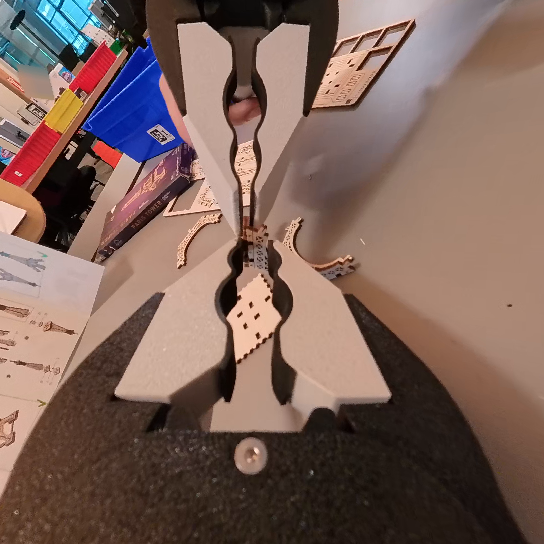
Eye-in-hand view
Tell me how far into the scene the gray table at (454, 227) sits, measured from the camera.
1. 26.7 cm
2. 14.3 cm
2
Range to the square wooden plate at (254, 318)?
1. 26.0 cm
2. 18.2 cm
2
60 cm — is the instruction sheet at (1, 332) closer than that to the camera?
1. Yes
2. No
1
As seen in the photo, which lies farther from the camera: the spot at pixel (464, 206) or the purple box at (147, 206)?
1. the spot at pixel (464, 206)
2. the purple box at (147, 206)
2
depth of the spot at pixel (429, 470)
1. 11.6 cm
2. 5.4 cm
2
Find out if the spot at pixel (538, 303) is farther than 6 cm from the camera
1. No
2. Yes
2
